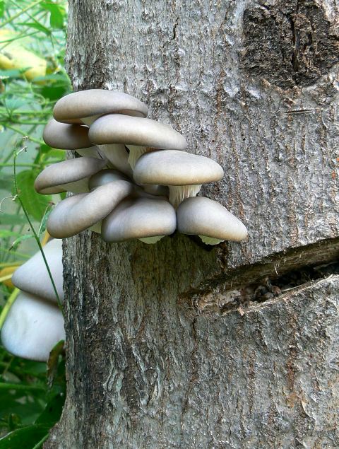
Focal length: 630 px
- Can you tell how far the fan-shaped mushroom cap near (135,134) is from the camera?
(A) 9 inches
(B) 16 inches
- B
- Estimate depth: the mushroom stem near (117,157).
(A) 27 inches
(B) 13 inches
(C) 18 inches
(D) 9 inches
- C
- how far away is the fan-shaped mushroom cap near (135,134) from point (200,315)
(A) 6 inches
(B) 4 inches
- A
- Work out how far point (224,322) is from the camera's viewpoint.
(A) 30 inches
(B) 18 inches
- B
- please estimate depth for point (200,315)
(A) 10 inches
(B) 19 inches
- B
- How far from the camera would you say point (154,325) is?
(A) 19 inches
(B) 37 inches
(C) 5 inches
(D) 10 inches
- A
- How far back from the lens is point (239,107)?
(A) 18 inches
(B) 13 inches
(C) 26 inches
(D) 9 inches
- A
